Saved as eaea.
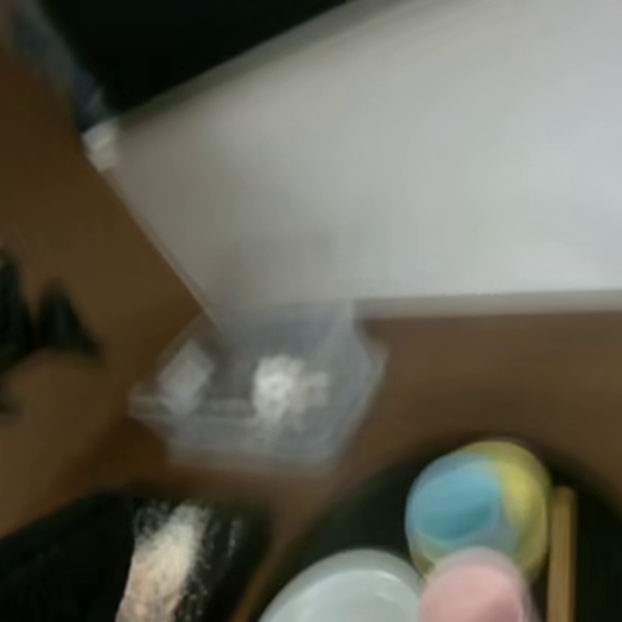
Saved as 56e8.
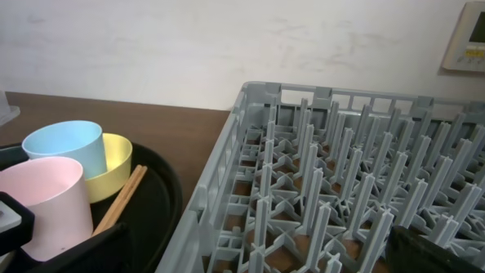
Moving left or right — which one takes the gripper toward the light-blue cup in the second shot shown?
left
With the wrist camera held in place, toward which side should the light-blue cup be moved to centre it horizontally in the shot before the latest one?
left
